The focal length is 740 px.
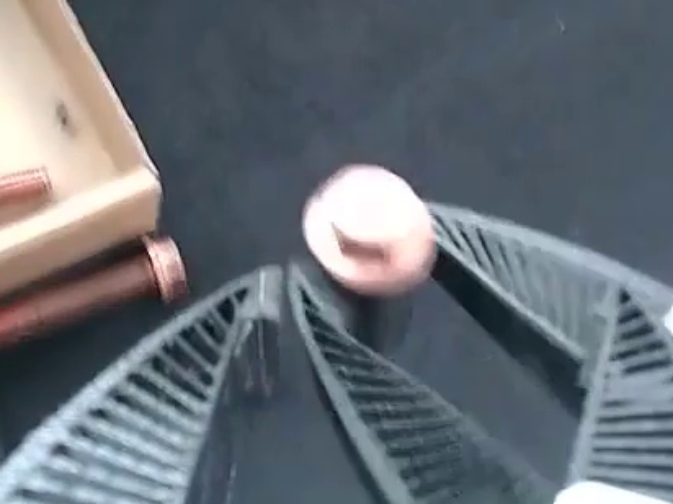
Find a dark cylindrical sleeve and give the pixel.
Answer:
(369, 309)

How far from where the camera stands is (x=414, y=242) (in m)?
0.116

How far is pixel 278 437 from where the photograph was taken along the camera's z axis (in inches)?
9.54

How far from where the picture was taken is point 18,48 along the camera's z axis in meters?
0.252

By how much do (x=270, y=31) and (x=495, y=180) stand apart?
106 millimetres

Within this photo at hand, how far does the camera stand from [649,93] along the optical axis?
1.076ft

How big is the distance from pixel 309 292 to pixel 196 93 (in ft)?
0.536

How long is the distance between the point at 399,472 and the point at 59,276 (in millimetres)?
148

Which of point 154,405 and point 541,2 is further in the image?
point 541,2

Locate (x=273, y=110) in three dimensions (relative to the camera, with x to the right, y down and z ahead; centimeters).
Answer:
(-2.4, -5.3, 27.5)

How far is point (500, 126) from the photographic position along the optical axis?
301mm

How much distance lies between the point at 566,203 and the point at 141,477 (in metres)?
0.244

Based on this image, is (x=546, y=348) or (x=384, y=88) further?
(x=384, y=88)

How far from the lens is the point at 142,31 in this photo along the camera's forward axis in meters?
0.269

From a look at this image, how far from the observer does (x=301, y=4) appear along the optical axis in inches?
11.52

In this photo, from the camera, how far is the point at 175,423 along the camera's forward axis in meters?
0.095

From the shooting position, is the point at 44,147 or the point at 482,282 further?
the point at 44,147

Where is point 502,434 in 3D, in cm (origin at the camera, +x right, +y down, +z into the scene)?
(5.7, 6.2, 26.1)
